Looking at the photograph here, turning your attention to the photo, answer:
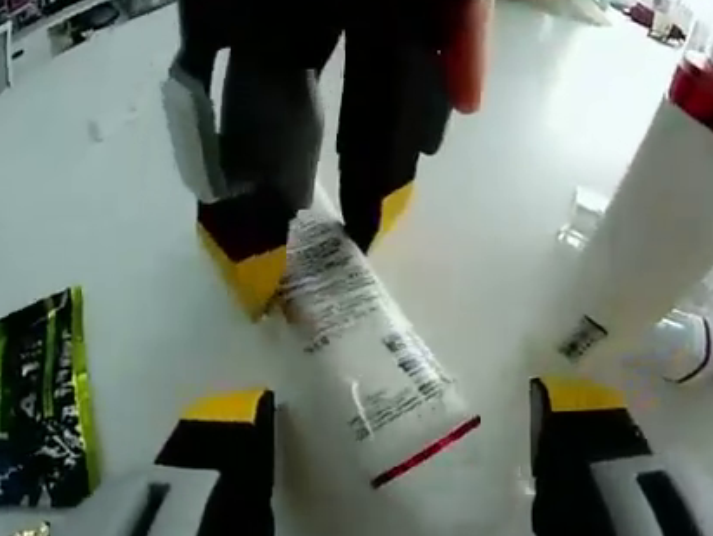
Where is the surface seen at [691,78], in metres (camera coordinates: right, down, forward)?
(0.073, -0.039, 0.046)

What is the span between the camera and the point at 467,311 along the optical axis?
157mm

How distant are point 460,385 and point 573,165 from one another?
183 mm

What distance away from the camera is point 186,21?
0.065m

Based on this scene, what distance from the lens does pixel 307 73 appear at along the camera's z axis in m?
0.073

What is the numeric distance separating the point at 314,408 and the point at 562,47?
54.3 centimetres

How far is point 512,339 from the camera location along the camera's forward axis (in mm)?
147

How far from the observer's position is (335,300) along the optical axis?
0.444 feet

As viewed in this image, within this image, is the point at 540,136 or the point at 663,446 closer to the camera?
the point at 663,446

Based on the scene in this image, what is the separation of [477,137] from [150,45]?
51.1cm

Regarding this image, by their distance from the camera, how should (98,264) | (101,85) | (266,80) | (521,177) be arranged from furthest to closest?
(101,85), (521,177), (98,264), (266,80)

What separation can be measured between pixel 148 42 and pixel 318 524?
2.086 feet

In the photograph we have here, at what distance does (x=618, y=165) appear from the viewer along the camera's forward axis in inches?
8.68

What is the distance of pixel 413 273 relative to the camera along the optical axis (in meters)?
0.171

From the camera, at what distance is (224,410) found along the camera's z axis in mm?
98

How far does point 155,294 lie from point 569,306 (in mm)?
186

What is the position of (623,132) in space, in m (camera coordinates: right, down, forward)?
(0.244, -0.118, 0.252)

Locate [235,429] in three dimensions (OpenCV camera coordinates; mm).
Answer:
(-34, 45, 90)

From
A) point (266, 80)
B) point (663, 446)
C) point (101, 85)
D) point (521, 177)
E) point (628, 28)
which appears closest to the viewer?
point (266, 80)

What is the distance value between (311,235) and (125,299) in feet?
0.352

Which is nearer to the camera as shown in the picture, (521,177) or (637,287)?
(637,287)

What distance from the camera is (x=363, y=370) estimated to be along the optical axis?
0.118 m
